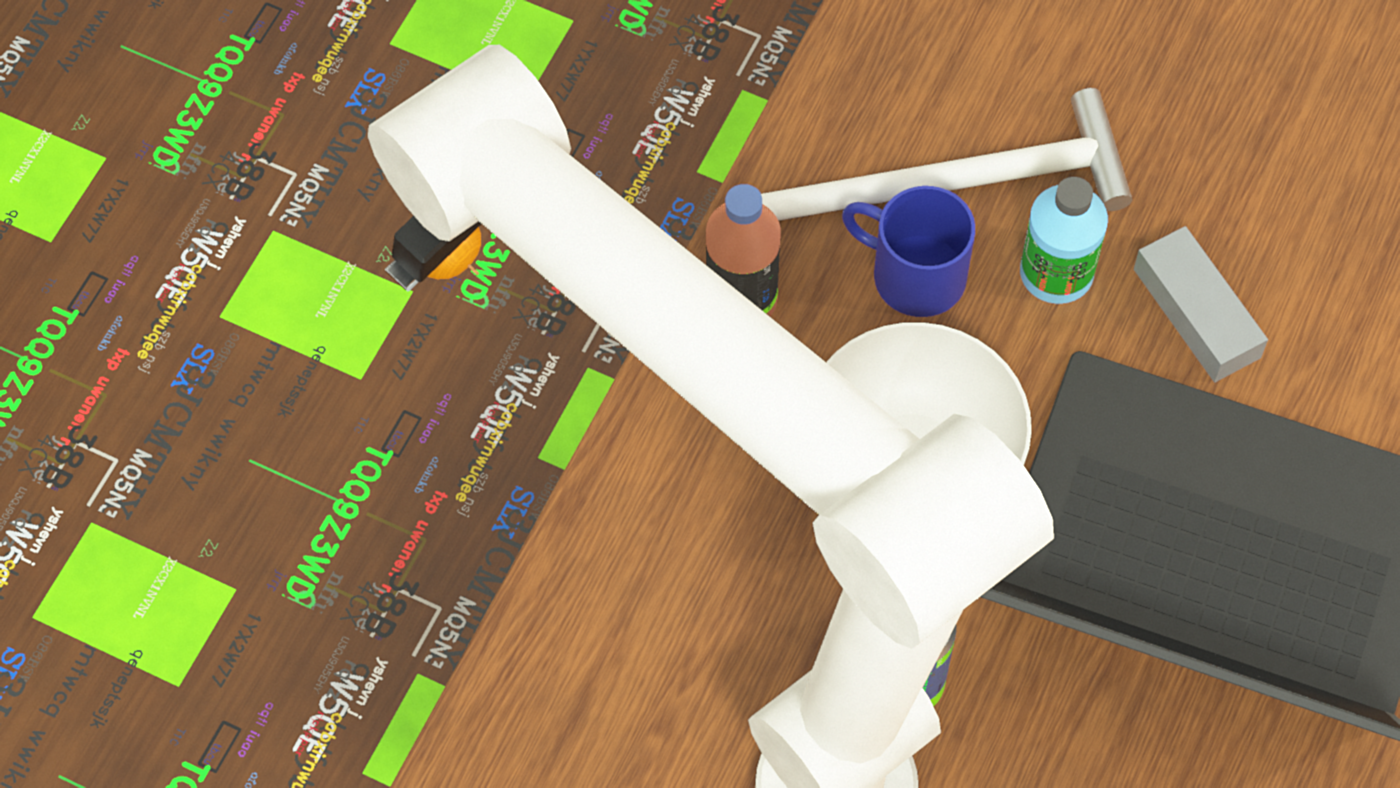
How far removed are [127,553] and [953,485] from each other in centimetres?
155.8

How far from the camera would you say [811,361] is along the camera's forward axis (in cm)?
179.2

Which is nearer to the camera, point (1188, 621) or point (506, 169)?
point (506, 169)

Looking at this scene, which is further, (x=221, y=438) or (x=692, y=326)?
(x=221, y=438)

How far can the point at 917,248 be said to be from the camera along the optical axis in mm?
2513

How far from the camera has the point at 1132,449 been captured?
7.943 feet

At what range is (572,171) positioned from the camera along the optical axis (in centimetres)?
194.7

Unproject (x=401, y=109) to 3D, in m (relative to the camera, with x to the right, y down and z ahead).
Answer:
(-0.206, -0.196, 2.005)

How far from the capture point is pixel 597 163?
10.672 ft

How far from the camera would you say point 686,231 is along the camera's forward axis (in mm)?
3215

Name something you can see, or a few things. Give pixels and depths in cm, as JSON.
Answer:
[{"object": "hammer", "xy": [979, 170], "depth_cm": 252.4}, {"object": "bottle", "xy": [746, 246], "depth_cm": 236.8}]

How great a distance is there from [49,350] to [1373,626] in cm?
150.1

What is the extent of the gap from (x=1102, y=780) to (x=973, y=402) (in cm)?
33.7

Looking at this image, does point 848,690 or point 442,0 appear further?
point 442,0

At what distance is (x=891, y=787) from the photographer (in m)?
2.270

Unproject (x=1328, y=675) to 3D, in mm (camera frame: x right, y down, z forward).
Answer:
(504, 226, 2334)

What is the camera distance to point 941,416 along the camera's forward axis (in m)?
2.442

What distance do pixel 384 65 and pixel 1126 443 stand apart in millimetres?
1211
